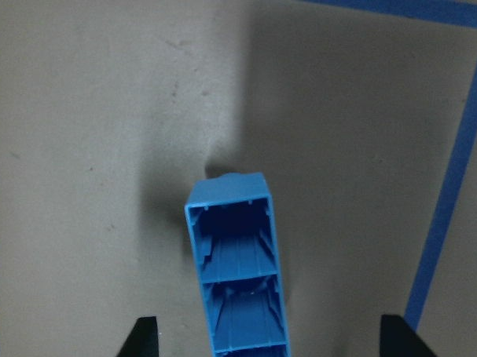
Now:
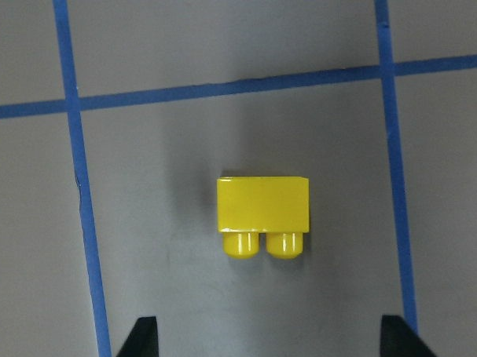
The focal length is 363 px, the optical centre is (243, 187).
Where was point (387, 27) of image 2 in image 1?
out of view
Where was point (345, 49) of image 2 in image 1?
out of view
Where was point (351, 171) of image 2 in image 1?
out of view
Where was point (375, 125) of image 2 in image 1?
out of view
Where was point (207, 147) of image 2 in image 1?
out of view
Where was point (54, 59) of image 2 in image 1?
out of view
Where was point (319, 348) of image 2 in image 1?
out of view
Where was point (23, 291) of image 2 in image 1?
out of view
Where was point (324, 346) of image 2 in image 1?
out of view
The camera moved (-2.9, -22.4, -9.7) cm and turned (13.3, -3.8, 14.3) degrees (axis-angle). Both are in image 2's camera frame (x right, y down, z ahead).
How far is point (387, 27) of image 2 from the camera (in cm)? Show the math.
In image 1: out of view, so can't triangulate
Depth: about 25.8 cm
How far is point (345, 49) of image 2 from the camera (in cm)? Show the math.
In image 1: out of view, so can't triangulate
Depth: about 25.9 cm
